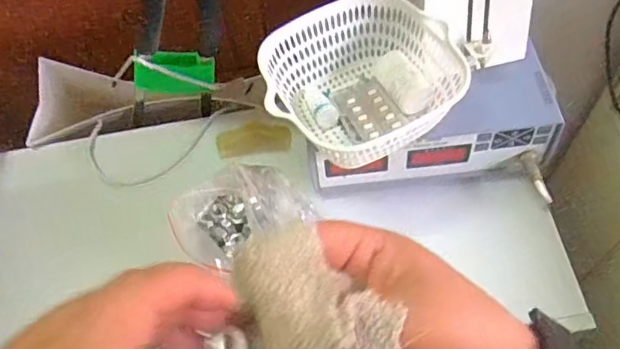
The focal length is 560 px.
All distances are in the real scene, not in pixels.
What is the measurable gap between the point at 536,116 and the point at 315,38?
9.49 inches

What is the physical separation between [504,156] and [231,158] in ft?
1.042

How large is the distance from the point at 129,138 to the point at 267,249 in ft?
1.746

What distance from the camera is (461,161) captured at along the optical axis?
0.608 metres

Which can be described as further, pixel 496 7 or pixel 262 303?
pixel 496 7

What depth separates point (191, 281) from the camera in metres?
0.192

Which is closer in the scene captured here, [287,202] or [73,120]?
[287,202]

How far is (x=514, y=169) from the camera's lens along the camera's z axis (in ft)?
2.009

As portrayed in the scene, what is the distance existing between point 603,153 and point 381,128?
522 millimetres

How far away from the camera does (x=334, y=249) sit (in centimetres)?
25.6

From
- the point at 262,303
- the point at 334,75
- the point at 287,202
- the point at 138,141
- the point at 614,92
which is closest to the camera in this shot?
the point at 262,303

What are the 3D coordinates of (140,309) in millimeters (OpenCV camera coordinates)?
(-55, 44, 180)

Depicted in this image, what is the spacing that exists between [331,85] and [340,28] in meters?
0.058

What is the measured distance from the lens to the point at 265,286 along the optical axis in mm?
215

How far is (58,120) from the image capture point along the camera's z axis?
0.733 meters

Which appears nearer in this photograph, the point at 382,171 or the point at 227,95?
the point at 382,171

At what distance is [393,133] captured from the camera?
0.555 metres

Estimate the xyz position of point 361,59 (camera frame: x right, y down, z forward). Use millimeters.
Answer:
(54, -121, 597)

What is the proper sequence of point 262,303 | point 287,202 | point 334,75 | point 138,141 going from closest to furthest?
1. point 262,303
2. point 287,202
3. point 334,75
4. point 138,141

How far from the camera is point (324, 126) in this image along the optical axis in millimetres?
571

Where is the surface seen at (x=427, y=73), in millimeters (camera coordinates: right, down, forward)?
(119, -103, 569)

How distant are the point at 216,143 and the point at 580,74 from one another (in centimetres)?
58.4

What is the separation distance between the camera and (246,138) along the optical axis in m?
0.697
